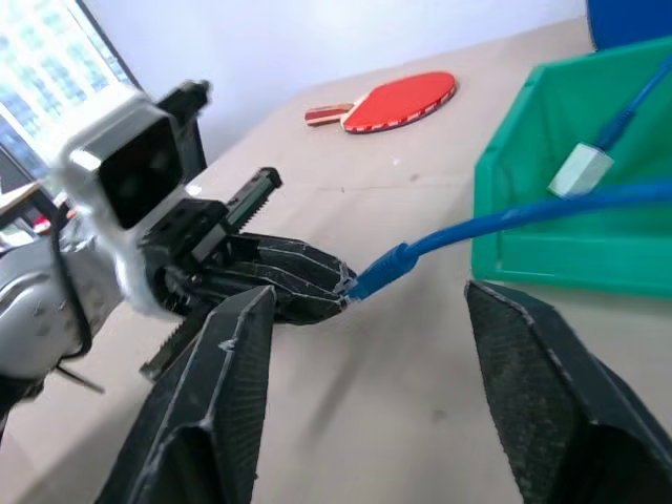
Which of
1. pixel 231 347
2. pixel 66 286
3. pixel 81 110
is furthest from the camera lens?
pixel 66 286

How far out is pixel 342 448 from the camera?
0.671 ft

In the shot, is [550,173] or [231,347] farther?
[550,173]

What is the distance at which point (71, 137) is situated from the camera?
6.00 inches

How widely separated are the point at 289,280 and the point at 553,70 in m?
0.239

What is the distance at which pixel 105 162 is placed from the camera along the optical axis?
15.2 cm

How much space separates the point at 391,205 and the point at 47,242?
9.94 inches

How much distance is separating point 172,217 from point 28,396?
154 millimetres

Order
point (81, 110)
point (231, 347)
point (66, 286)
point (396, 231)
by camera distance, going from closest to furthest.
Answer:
point (231, 347) → point (81, 110) → point (66, 286) → point (396, 231)

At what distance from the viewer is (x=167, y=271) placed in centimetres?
18.7

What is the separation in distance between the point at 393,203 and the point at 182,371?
12.46 inches

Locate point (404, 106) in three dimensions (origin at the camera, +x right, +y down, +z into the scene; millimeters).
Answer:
(94, -183, 521)

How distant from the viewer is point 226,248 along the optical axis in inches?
7.82

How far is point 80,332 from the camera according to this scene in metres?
0.242

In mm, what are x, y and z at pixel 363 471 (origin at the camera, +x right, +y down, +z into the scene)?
(16, 102, 191)

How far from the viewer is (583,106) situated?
274mm

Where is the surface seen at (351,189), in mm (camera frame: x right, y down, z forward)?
(21, -63, 422)

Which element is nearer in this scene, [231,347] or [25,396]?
[231,347]

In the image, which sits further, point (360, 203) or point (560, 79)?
point (360, 203)

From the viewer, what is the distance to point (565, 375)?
6.2cm

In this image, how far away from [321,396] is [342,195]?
0.756 feet

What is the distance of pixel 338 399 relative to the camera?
0.751 feet

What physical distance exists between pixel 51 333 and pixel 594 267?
0.281 meters
